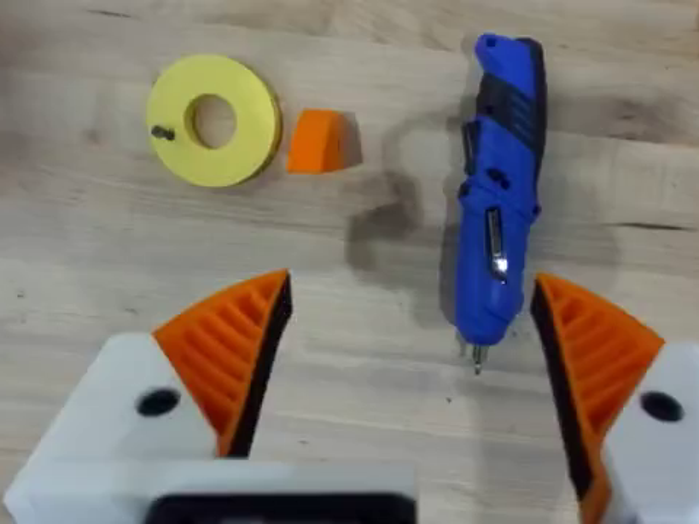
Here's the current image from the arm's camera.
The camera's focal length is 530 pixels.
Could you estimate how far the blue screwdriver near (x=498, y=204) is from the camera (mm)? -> around 338 mm
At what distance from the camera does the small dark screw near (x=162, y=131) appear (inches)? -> around 15 in
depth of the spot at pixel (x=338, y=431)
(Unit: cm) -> around 43 cm
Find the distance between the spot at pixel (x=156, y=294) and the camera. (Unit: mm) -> around 419 mm
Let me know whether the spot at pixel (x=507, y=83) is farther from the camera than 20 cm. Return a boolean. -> true
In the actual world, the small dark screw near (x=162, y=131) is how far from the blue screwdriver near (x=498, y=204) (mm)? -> around 232 mm
